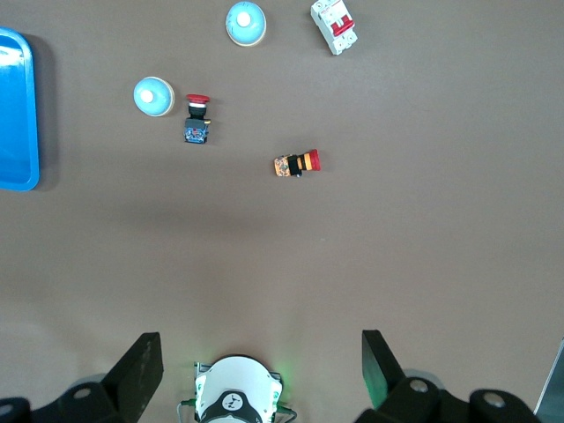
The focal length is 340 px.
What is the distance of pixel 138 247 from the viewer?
661mm

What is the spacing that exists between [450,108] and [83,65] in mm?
626

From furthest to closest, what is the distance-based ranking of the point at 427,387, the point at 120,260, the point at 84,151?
1. the point at 120,260
2. the point at 84,151
3. the point at 427,387

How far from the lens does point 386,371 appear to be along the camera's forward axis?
115 millimetres

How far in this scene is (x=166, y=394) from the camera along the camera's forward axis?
76.6cm

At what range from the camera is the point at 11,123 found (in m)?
0.59

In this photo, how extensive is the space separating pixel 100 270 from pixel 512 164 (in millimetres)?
804

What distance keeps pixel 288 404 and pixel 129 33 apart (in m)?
0.80

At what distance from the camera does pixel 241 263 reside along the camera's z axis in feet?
2.19

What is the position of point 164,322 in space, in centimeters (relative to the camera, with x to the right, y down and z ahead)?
(-25.0, 22.8, 70.9)

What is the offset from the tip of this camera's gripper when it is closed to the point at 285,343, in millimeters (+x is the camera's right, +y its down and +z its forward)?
(13, 216, 556)

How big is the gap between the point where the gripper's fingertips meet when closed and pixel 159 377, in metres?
0.05

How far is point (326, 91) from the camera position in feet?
1.89

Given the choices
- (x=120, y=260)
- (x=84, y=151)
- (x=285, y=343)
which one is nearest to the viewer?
(x=84, y=151)

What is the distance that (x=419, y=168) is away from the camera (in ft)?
2.00

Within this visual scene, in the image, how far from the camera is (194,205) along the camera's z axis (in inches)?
25.03

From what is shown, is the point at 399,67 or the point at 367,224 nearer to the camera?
the point at 399,67

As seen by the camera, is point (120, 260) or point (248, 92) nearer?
point (248, 92)

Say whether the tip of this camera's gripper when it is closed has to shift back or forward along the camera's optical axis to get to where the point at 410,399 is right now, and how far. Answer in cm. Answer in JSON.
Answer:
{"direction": "back", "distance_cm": 6.6}

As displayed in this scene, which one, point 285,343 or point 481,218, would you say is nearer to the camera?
point 481,218

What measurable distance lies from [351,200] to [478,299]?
34.0 centimetres

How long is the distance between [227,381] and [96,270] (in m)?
0.34

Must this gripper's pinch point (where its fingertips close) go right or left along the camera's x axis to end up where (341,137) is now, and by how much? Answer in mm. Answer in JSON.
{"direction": "right", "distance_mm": 111}

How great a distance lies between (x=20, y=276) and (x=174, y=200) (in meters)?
0.37

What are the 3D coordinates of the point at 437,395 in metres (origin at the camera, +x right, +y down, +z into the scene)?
(0.045, 0.054, 0.100)

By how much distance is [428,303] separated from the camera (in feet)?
2.26

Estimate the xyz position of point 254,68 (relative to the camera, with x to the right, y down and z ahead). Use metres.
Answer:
(-0.050, -0.241, 0.566)
